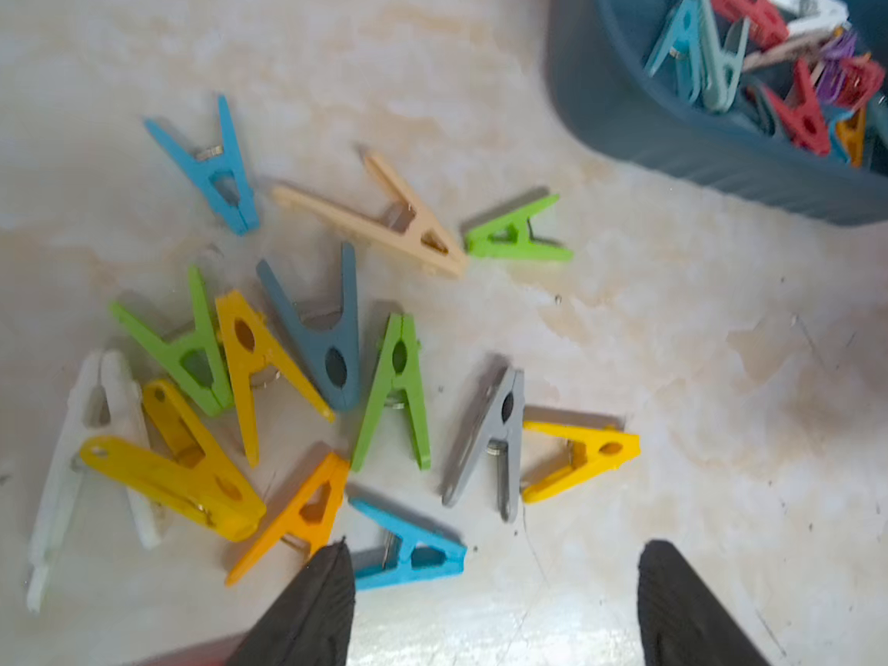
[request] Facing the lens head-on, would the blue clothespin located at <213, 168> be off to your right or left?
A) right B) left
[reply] A
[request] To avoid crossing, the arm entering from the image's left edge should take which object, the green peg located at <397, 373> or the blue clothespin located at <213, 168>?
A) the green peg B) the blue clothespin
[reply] B
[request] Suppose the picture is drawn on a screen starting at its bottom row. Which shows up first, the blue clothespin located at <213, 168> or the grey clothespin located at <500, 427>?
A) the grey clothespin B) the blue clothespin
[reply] A
